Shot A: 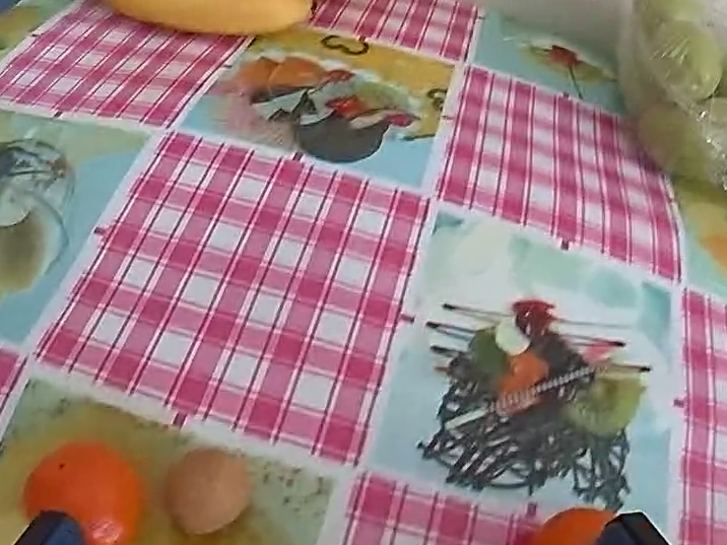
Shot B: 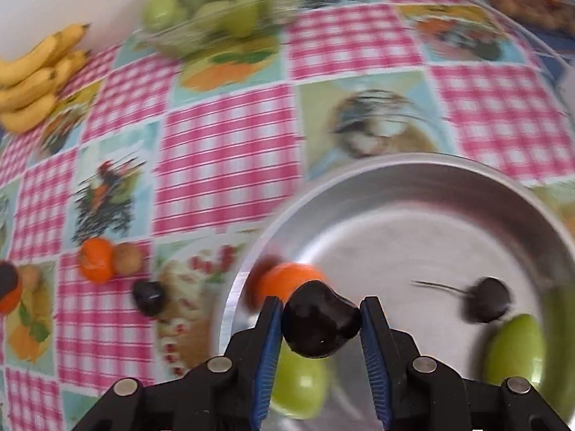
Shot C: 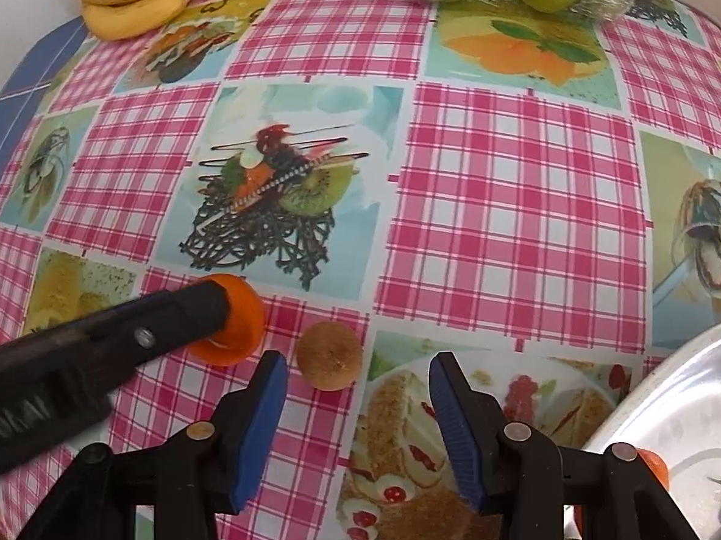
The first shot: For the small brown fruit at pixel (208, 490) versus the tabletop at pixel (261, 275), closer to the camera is the small brown fruit.
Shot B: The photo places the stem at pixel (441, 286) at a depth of 18.9 cm.
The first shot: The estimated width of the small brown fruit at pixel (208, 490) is 2.6 cm.
